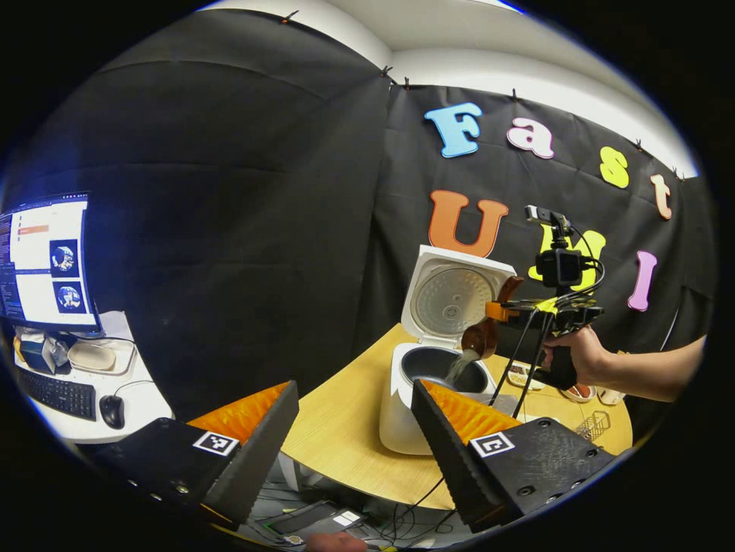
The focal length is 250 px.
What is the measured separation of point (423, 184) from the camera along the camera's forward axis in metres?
0.900

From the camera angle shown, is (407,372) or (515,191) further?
(515,191)

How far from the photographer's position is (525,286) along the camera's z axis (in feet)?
2.559

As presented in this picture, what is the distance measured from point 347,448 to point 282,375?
61.6 centimetres

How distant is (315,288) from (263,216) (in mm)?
345

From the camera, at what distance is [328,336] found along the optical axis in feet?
3.180

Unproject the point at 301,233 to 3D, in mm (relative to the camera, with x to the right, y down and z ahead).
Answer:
(-214, -156, 758)

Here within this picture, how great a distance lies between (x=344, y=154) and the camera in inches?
30.55

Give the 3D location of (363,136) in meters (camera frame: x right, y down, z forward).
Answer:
(-0.013, -0.617, 0.806)

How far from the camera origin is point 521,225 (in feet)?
2.531

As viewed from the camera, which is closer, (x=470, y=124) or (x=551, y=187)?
(x=551, y=187)

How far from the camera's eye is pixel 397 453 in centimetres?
32.3

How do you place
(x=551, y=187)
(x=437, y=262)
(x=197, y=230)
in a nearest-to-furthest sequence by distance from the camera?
(x=437, y=262), (x=197, y=230), (x=551, y=187)

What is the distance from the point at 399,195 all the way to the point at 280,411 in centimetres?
94.7

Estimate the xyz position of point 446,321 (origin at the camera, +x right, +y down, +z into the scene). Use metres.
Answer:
(0.175, 0.114, 0.510)

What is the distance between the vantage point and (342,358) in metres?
1.061

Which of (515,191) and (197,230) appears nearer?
(197,230)

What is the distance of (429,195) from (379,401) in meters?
0.827

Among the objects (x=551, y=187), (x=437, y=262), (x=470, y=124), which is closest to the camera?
(x=437, y=262)

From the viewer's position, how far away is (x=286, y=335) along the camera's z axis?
824 mm

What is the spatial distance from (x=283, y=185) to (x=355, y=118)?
0.438 meters

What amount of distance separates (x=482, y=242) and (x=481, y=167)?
13.65 inches

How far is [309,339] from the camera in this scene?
2.960ft
